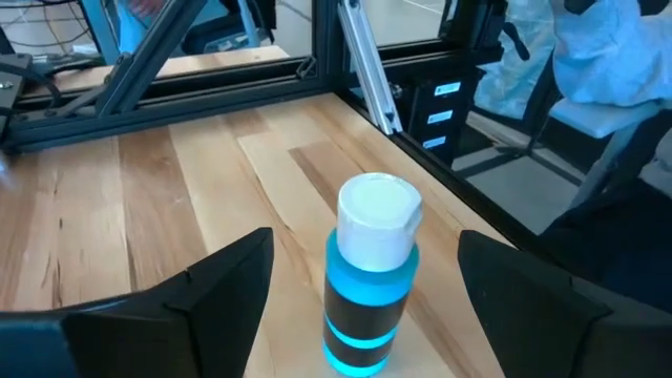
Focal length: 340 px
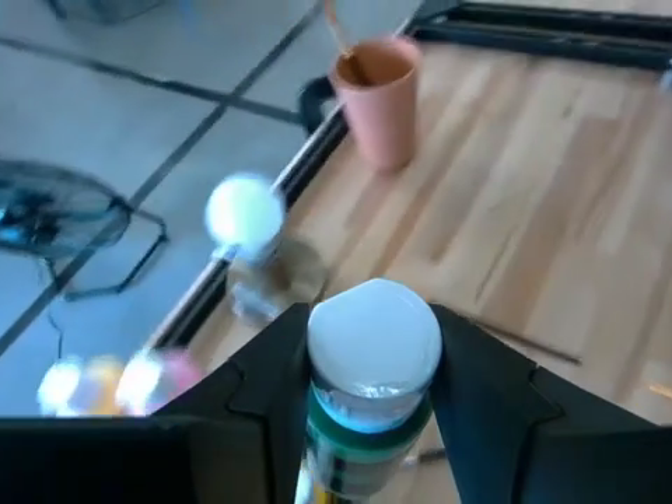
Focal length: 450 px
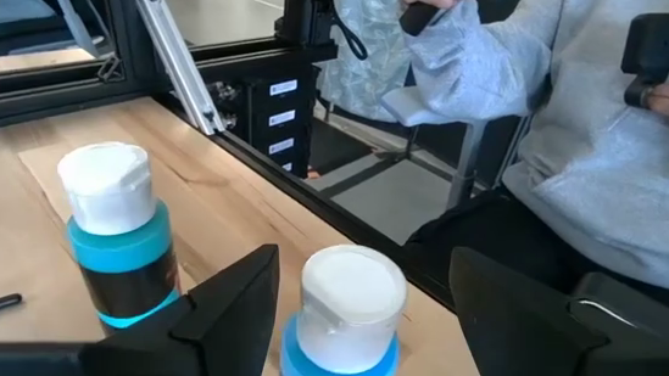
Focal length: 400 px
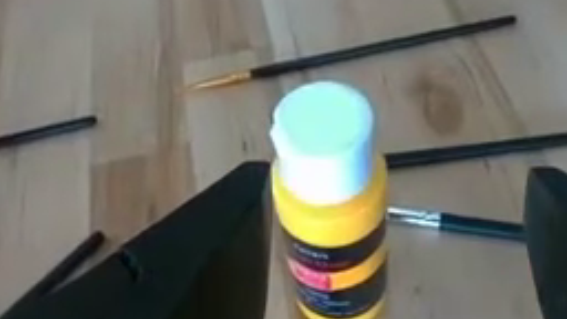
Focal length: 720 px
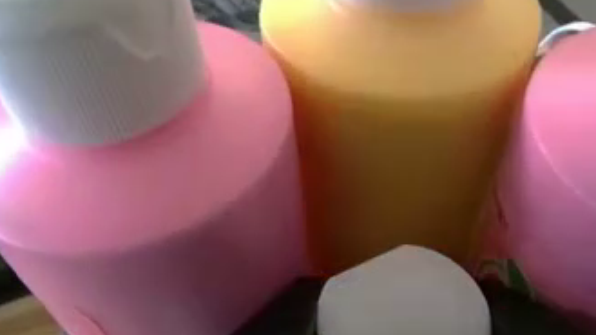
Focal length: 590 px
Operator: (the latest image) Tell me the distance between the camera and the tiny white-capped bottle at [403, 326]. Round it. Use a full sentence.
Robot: From where the picture was taken, the tiny white-capped bottle at [403, 326] is about 8 cm away.
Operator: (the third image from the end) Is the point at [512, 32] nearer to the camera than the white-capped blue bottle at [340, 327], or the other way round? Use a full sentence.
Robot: Between the white-capped blue bottle at [340, 327] and the point at [512, 32], the one closer to the camera is the white-capped blue bottle at [340, 327].
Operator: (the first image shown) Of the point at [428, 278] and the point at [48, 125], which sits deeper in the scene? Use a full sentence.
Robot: As for the point at [428, 278] and the point at [48, 125], the farther away is the point at [48, 125].
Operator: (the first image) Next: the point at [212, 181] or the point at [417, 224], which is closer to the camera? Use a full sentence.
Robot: Between the point at [212, 181] and the point at [417, 224], the lens is nearest to the point at [417, 224].
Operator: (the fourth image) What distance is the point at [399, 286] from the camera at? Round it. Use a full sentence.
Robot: The point at [399, 286] lies at roughly 26 cm from the camera.
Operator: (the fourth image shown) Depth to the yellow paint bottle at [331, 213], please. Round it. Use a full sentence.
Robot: The depth of the yellow paint bottle at [331, 213] is 20 cm.
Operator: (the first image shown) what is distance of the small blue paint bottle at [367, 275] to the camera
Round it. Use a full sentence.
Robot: Looking through the camera, the small blue paint bottle at [367, 275] is about 11 cm away.
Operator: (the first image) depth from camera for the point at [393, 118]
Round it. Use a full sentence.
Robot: Along the camera's viewing axis, the point at [393, 118] is 34 cm out.
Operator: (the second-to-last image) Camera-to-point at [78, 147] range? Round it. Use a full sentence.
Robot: The range from the camera to the point at [78, 147] is 32 cm.
